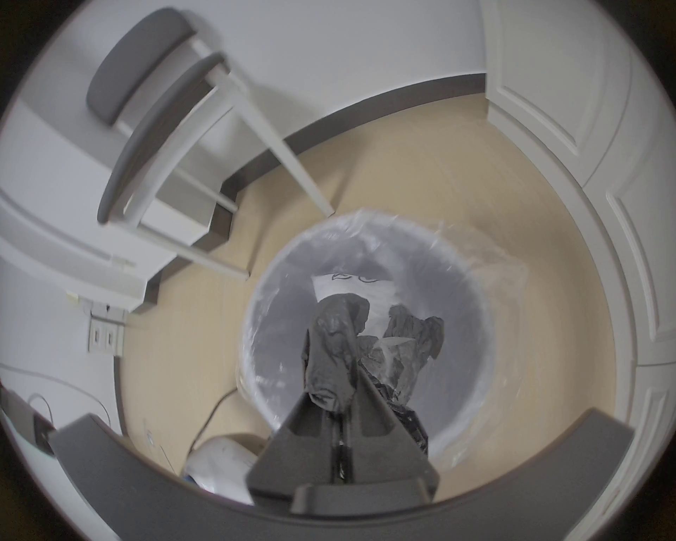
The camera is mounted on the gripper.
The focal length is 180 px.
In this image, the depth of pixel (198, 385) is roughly 50.8 cm.
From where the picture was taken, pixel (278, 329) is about 20.7 cm away.
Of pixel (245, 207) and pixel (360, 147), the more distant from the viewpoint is pixel (245, 207).
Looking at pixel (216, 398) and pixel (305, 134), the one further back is pixel (305, 134).
